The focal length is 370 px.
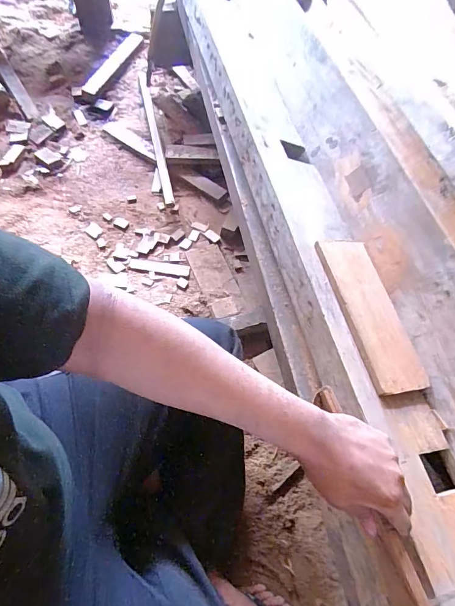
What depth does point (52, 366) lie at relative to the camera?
0.293 metres

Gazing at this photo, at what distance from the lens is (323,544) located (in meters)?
0.684

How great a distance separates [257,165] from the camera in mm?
714

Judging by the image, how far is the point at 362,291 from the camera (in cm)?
61.8

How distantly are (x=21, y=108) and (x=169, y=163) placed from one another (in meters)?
0.562

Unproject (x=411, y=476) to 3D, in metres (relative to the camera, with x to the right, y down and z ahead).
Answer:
(0.220, 0.213, 0.459)

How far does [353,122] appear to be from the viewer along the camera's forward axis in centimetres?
77.1

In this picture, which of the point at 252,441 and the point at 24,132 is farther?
the point at 24,132

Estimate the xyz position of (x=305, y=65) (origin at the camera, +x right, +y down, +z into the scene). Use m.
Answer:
(0.161, -0.502, 0.878)

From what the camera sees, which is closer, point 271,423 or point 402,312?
point 271,423

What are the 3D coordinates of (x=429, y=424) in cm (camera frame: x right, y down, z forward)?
(27.5, 17.1, 53.0)

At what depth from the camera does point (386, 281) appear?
2.133ft

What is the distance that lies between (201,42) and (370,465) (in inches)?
38.38

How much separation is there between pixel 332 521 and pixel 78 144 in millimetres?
1267

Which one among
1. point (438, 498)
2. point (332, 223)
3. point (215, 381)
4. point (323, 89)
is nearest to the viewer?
point (215, 381)

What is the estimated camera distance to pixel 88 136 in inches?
49.34

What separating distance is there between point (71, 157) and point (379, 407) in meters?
1.138

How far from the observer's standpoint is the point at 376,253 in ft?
2.210

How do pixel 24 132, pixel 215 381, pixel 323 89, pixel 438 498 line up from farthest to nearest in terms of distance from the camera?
1. pixel 24 132
2. pixel 323 89
3. pixel 438 498
4. pixel 215 381

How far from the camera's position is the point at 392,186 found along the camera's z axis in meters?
0.682

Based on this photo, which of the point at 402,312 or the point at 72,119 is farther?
the point at 72,119

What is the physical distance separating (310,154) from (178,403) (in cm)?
64.6

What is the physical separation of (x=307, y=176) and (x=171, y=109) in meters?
0.813
